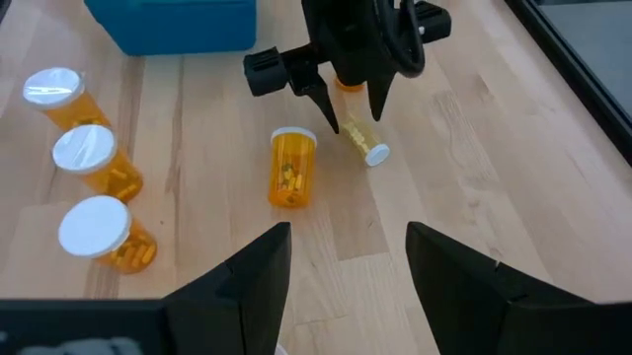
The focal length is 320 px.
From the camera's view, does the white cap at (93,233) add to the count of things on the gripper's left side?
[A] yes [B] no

A

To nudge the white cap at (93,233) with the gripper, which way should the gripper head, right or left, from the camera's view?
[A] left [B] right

A

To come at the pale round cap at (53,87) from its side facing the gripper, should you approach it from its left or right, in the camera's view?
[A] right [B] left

A

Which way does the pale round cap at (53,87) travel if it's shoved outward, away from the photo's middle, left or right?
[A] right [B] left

B

